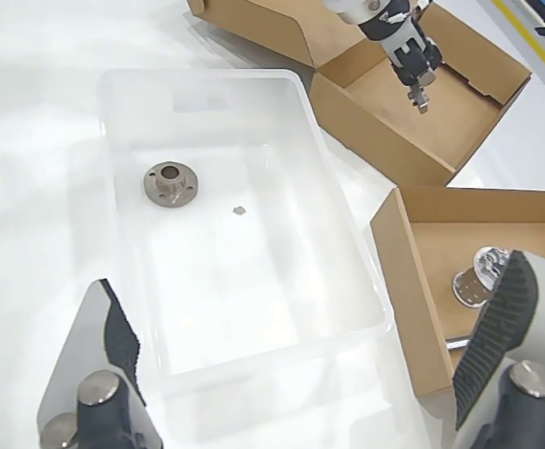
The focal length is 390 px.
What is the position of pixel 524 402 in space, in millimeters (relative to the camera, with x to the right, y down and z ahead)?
(48, 35, 67)

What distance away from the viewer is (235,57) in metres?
0.551

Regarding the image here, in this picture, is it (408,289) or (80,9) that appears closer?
(408,289)

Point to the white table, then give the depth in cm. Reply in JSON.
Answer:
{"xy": [30, 153], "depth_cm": 41.5}

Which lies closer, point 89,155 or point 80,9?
point 89,155

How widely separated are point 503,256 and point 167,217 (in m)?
0.348

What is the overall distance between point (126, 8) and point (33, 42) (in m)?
0.136

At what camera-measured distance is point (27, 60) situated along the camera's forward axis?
0.479 meters

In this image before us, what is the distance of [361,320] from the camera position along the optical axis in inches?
14.13

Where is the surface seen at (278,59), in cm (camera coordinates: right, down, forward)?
(0.7, -23.7, 56.9)

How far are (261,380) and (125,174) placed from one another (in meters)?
0.248

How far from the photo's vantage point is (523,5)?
1679 mm

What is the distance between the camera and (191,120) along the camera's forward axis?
455mm

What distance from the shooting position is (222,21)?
547mm

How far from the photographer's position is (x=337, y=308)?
38.0cm

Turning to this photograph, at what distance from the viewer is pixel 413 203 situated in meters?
0.434

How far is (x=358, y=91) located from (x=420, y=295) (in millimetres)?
343

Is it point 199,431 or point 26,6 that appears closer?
point 199,431
